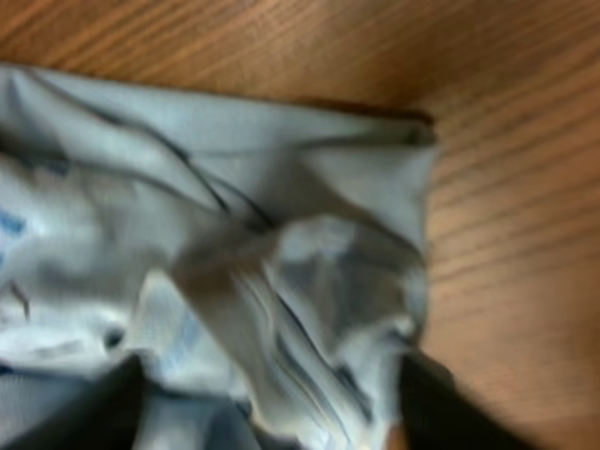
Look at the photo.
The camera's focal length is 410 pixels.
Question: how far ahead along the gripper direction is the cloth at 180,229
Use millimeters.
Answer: Only counting the approach direction, the cloth at 180,229 is forward of the fingertip plane by 66 millimeters.

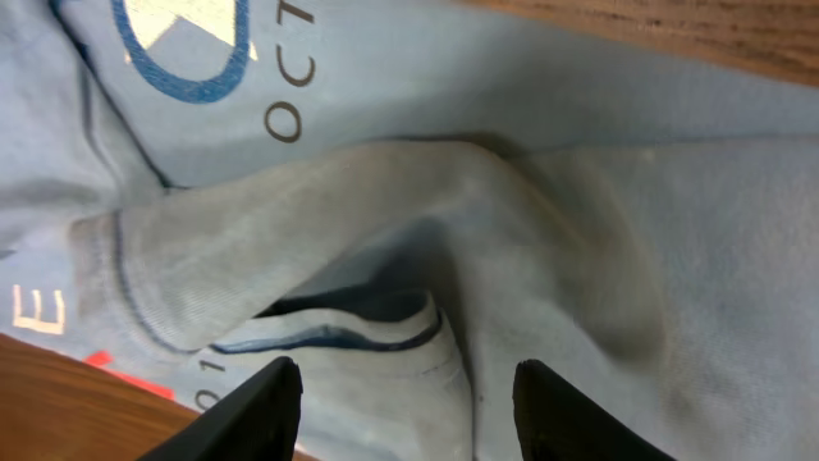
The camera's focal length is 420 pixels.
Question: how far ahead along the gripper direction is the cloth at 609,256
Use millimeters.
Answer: Only counting the approach direction, the cloth at 609,256 is forward of the fingertip plane by 43 millimeters.

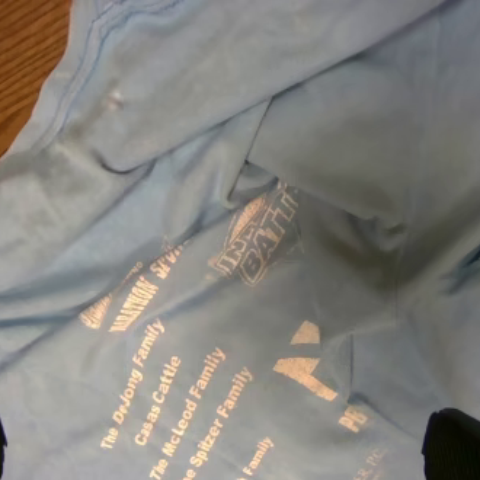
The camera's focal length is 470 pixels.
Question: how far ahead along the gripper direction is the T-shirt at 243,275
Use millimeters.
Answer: Only counting the approach direction, the T-shirt at 243,275 is forward of the fingertip plane by 167 millimeters.

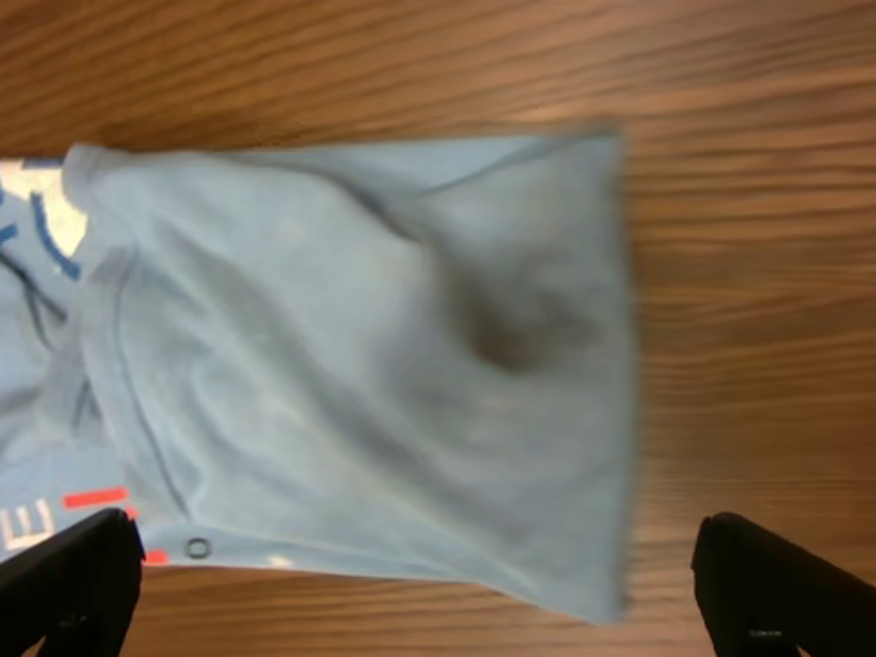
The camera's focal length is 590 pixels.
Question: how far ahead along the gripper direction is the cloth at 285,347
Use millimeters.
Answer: Only counting the approach direction, the cloth at 285,347 is forward of the fingertip plane by 154 millimeters.

